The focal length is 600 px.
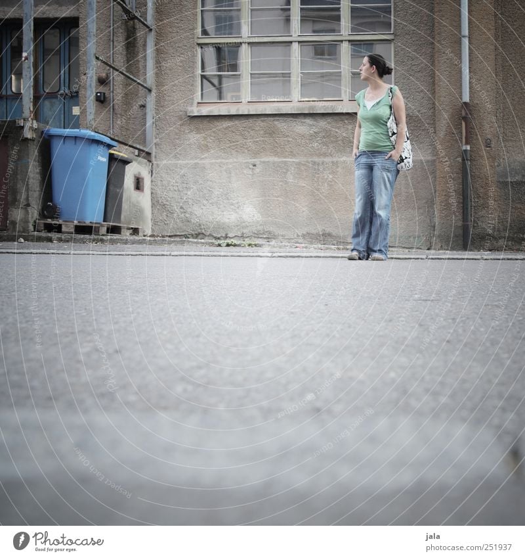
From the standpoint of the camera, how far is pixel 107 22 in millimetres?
7828

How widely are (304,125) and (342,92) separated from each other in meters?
0.76

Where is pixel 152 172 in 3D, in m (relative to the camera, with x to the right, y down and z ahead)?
(-1.46, -1.41, 7.99)

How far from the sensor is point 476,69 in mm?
7262

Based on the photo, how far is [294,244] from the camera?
674 centimetres

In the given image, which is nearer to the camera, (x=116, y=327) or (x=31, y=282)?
(x=116, y=327)

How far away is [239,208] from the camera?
7.74 m

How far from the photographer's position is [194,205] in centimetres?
784

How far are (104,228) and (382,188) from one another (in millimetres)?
3506

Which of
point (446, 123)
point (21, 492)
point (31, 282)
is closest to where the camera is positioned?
point (21, 492)

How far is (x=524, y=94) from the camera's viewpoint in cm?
779

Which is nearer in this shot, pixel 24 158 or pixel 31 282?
pixel 31 282

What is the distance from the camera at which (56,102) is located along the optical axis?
9.04m

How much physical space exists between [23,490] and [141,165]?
24.8 ft

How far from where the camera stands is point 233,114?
776 cm

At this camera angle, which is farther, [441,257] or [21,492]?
[441,257]

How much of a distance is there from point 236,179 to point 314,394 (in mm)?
7248

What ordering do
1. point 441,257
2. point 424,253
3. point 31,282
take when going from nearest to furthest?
point 31,282
point 441,257
point 424,253

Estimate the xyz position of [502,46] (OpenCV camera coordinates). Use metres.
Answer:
(3.03, -2.93, 7.62)

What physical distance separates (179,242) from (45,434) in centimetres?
632

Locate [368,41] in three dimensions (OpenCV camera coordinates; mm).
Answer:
(1405, -3140, 7988)

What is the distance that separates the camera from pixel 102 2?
25.8 feet

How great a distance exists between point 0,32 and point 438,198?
7.09 metres
